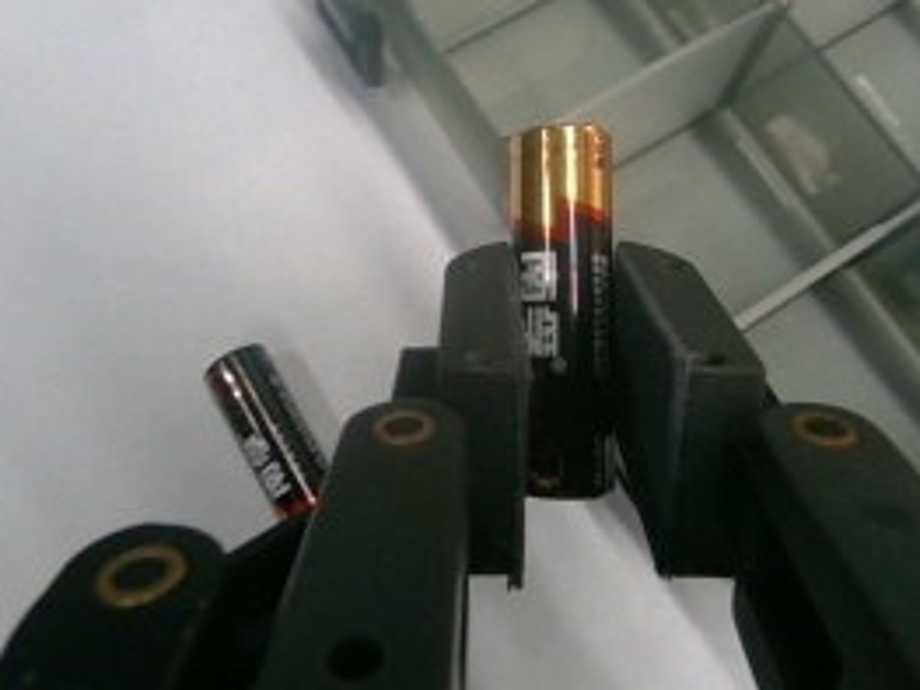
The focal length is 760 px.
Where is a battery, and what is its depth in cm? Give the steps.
Position in the image: (557, 152)
Opposite edges: (560, 128), (564, 495)
Span in pixels = sqrt((564 - 560)^2 + (495 - 128)^2) = 367 px
Physical span: about 4.7 cm
Distance = focal length * physical span / span in pixels = 760 * 4.7 / 367 = 9.7 cm
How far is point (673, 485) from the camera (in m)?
0.07
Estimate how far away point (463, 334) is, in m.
0.08
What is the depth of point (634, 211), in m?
0.18
